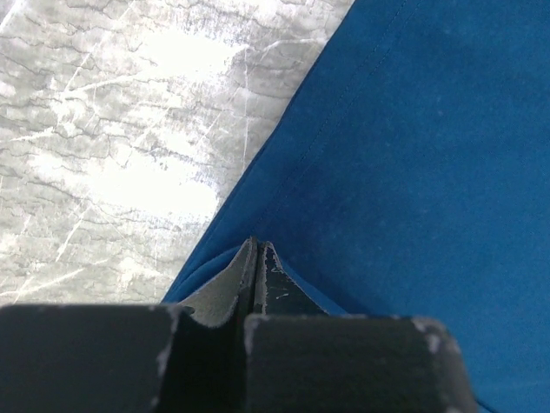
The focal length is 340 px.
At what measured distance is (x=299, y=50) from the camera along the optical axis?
0.536 feet

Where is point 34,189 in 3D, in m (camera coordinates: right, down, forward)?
(-0.128, -0.009, 0.179)

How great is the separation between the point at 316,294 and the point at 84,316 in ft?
0.614

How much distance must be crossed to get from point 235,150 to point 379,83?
0.080 m

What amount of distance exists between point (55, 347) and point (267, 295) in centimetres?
5.9

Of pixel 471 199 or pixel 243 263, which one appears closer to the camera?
pixel 243 263

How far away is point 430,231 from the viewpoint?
0.658 ft

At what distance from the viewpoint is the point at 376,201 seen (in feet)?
0.630

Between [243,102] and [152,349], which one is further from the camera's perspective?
[243,102]

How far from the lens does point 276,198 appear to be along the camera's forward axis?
187mm

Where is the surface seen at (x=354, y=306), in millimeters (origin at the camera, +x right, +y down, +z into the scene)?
(51, 64, 216)

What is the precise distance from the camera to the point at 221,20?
0.514 ft

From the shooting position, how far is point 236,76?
6.51 inches

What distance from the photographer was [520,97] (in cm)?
17.5

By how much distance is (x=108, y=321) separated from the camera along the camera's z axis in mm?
33

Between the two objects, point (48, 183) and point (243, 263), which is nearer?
point (243, 263)

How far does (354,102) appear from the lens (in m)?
0.172

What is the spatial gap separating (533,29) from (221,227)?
0.603 feet

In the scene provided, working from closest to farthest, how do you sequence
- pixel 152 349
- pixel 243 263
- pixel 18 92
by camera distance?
pixel 152 349, pixel 243 263, pixel 18 92

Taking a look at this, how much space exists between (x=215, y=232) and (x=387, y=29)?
0.135 meters

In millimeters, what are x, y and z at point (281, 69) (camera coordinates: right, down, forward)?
(3, -67, 166)

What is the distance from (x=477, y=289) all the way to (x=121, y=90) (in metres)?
0.239

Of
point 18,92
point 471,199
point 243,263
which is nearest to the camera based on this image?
point 243,263
